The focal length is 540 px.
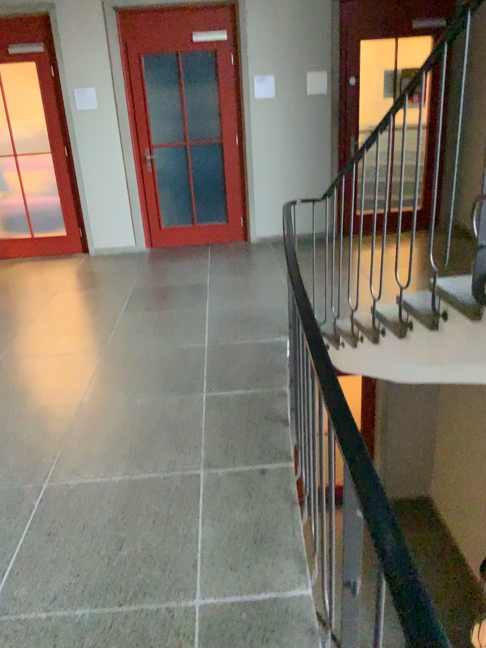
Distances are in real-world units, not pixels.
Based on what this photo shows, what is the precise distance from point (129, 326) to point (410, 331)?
7.54ft

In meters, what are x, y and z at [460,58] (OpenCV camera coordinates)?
(0.72, -0.86, 1.78)

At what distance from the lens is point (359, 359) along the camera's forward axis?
112 inches

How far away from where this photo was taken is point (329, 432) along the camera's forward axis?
1.31 m

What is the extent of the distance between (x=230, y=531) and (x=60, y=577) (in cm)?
63

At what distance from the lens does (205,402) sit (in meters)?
2.99

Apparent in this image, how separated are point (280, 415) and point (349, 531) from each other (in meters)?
1.66

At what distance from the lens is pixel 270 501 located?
7.24 feet

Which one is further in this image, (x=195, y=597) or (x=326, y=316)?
(x=326, y=316)

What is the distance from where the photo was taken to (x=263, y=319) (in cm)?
409

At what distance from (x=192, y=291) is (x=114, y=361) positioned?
1.40 metres

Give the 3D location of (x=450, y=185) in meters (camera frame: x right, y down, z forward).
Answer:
(0.73, -0.47, 1.90)

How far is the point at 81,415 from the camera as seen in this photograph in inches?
115

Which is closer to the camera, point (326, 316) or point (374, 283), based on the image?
point (326, 316)

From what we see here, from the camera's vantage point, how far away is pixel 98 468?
2.48 meters

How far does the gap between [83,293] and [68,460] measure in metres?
2.55

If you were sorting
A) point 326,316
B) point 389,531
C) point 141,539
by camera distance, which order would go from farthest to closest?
point 326,316 → point 141,539 → point 389,531

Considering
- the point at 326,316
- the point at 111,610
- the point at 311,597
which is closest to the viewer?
the point at 311,597

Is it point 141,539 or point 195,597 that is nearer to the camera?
point 195,597

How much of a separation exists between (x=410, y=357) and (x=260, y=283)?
97.7 inches

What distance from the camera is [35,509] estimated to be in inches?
88.0

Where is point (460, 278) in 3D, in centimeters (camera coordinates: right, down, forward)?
(81, -14, 200)

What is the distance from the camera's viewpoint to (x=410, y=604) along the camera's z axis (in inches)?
27.6
